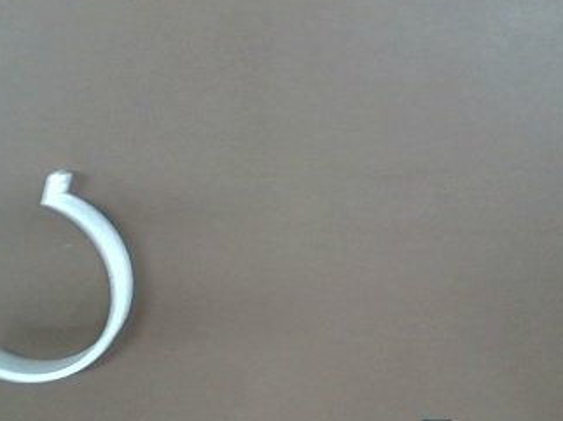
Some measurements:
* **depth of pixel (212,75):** 0.523 meters
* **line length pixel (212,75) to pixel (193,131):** 0.046 meters
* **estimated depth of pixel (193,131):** 0.532 meters
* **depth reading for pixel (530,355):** 0.559 meters
